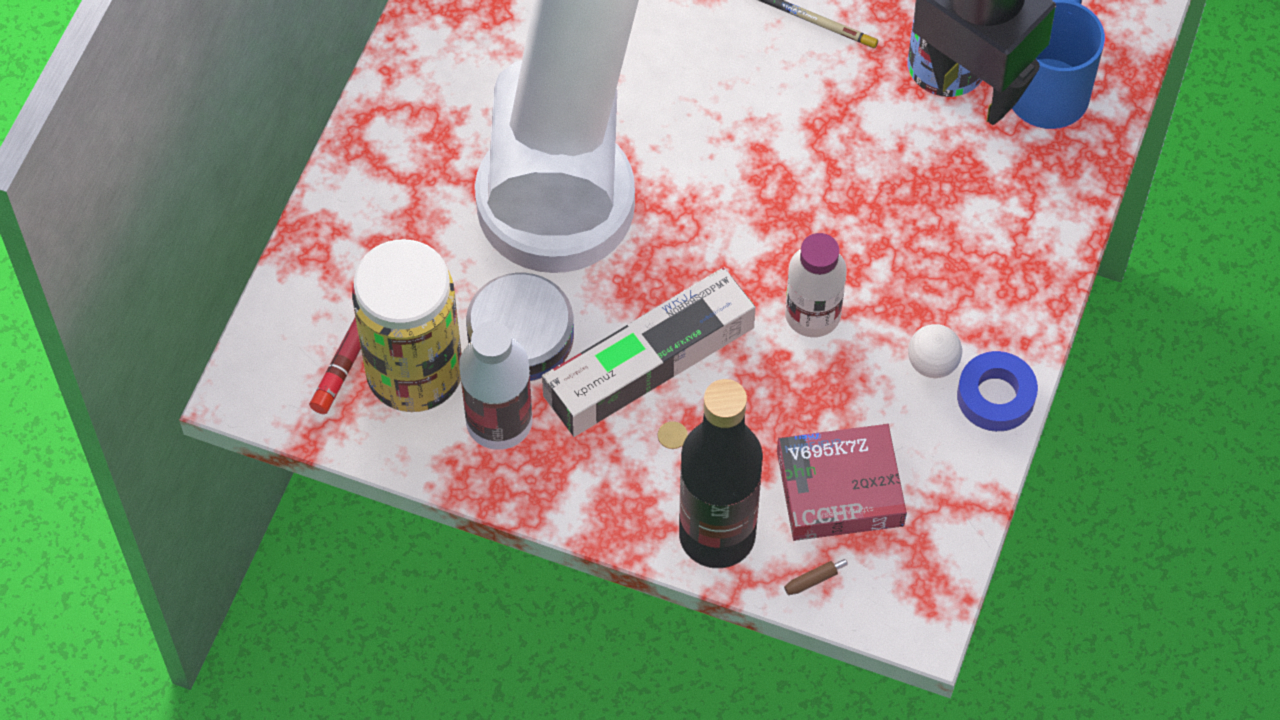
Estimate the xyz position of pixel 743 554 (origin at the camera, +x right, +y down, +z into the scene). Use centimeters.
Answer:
(7.9, 14.9, 225.2)

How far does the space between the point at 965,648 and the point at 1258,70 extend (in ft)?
3.97

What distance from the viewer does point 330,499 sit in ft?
9.79

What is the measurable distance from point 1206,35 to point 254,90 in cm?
122.2

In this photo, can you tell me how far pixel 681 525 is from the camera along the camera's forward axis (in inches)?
88.05

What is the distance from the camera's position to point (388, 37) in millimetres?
2485

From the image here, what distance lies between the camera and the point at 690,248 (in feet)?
7.84

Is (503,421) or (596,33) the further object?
(503,421)

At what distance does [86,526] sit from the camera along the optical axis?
9.743ft

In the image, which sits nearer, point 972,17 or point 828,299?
point 972,17

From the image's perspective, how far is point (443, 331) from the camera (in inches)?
87.62

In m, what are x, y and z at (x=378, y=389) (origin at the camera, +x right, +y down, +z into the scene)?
(-0.205, 0.023, 2.300)

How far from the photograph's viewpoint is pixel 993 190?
2.42 metres

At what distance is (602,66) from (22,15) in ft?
4.22

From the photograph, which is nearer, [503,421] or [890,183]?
[503,421]

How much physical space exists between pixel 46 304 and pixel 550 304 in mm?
395

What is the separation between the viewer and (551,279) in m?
2.38
